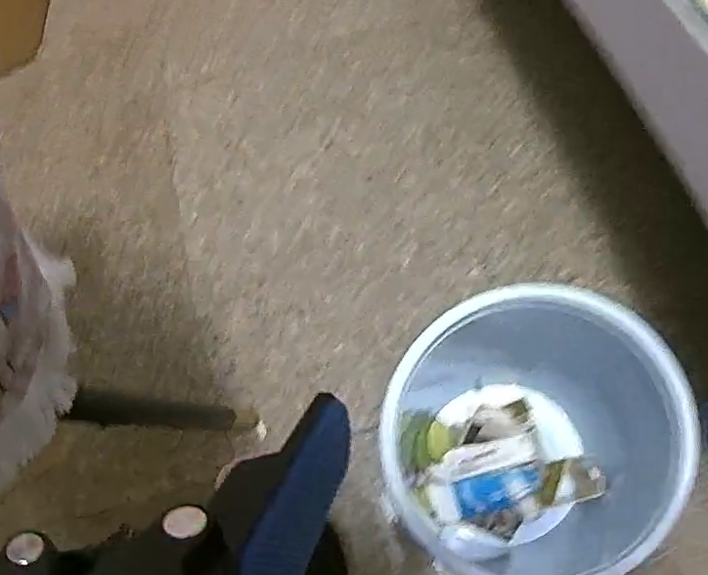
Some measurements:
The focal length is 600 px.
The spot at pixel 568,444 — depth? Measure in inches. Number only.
25.1
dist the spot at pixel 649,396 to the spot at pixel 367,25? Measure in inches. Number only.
29.5
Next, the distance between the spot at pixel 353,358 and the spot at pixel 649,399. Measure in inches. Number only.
14.5
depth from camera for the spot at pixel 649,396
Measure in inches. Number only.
18.3
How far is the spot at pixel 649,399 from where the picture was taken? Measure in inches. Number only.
18.3
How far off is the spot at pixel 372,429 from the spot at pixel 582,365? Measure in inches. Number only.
10.7
